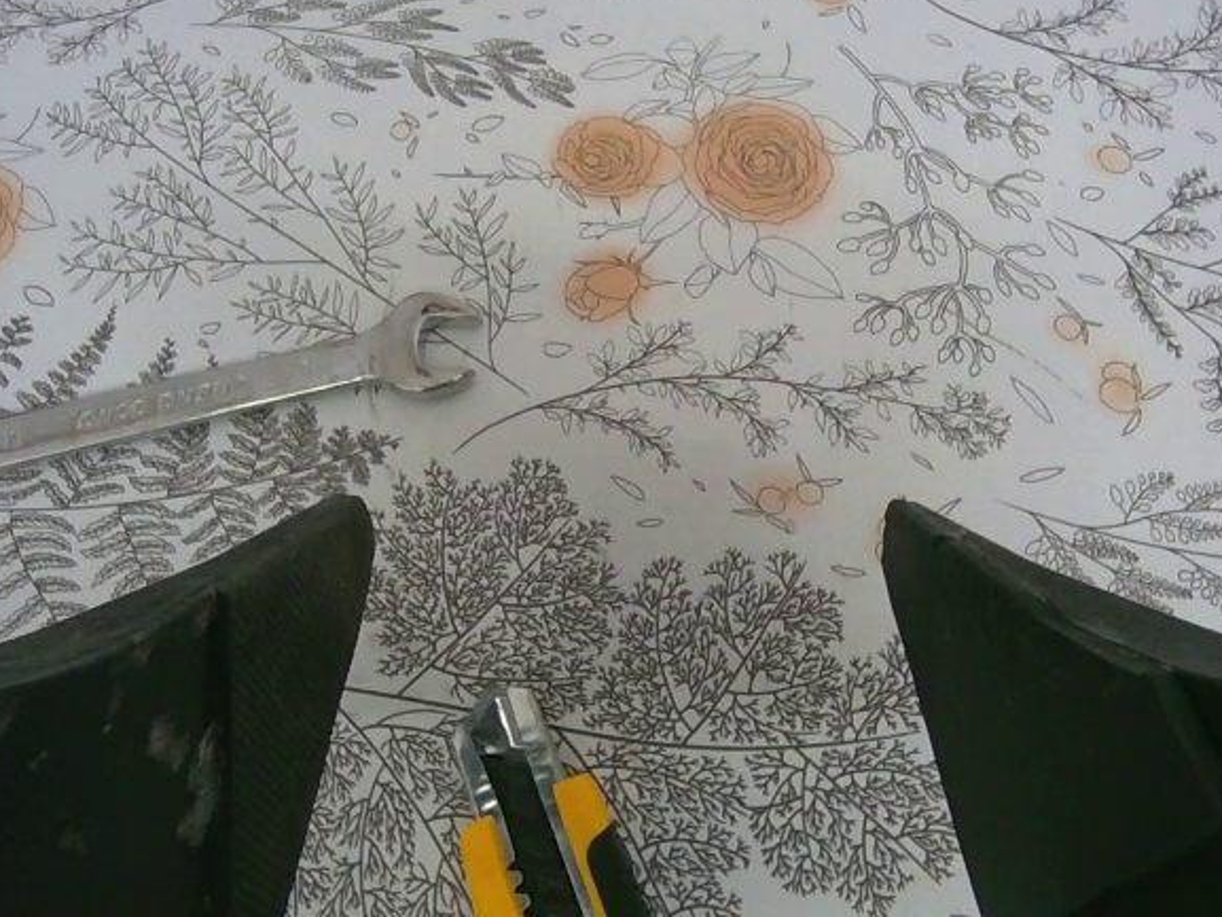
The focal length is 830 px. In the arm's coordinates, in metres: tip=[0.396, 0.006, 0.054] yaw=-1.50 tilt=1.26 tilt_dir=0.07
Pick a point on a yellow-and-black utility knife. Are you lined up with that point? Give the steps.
Yellow-and-black utility knife: pixel (543, 843)
Where the gripper would land, going straight down: (620, 563)
Error right in the picture: about -0.014 m
Error up in the picture: about -0.056 m
Picture right, in the arm's axes = (cos(yaw), sin(yaw)) = (cos(-1.50), sin(-1.50)) = (0.071, -0.997)
Picture up, in the arm's axes = (-sin(yaw), cos(yaw)) = (0.997, 0.071)
Move = error right * picture right + error up * picture up = -0.014 * (0.071, -0.997) + (-0.056) * (0.997, 0.071) = (-0.057, 0.010) m
New position = tip + move = (0.396, 0.006) + (-0.057, 0.010) = (0.339, 0.016) m
Length of the move = sqrt((-0.057)^2 + 0.010^2) = 0.058 m
Lined up (within 0.02 m)? 0.058 >= 0.02, so no
